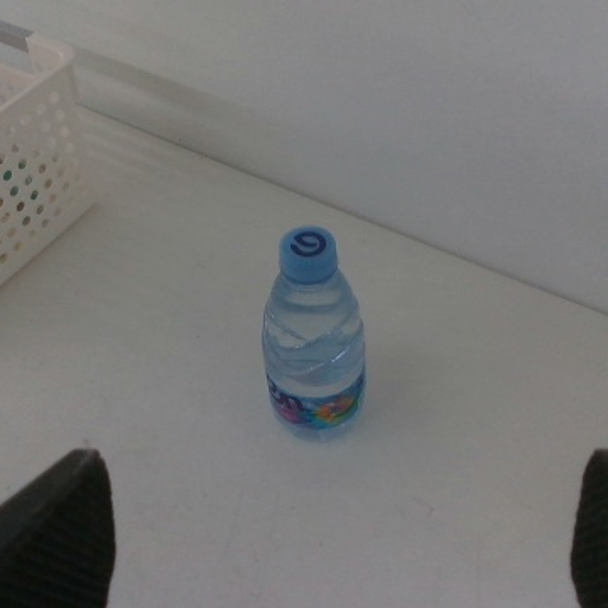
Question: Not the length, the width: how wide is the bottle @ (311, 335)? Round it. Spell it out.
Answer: six centimetres

